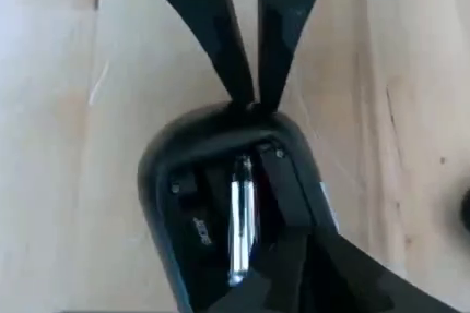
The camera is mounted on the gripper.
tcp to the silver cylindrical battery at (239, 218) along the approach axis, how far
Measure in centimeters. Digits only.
0.7
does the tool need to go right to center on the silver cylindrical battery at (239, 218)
no
